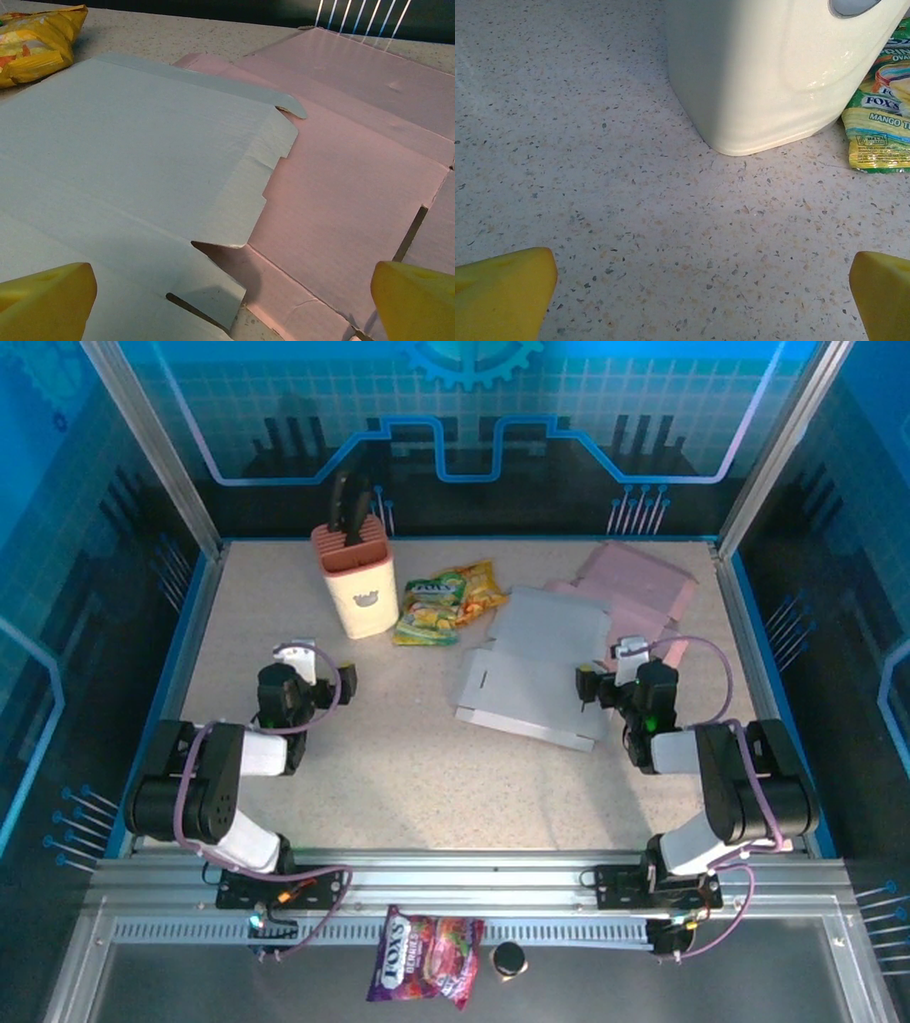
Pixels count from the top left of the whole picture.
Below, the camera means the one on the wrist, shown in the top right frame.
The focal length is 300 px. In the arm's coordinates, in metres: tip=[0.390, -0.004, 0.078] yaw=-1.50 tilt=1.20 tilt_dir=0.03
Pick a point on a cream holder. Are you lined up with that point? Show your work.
Cream holder: at (757, 68)
Going straight down, the gripper lands at: (690, 319)
Gap right in the picture ~ 0.028 m
Gap up in the picture ~ 0.100 m
Picture right, in the arm's axes = (cos(yaw), sin(yaw)) = (cos(-1.50), sin(-1.50)) = (0.071, -0.997)
Picture up, in the arm's axes = (-sin(yaw), cos(yaw)) = (0.997, 0.071)
Move = gap right * picture right + gap up * picture up = 0.028 * (0.071, -0.997) + 0.100 * (0.997, 0.071) = (0.102, -0.021) m
Target = tip + move = (0.390, -0.004) + (0.102, -0.021) = (0.492, -0.025) m
Distance to move = sqrt(0.102**2 + (-0.021)**2) = 0.104 m
Lined up (within 0.02 m)? 0.104 >= 0.02, so no
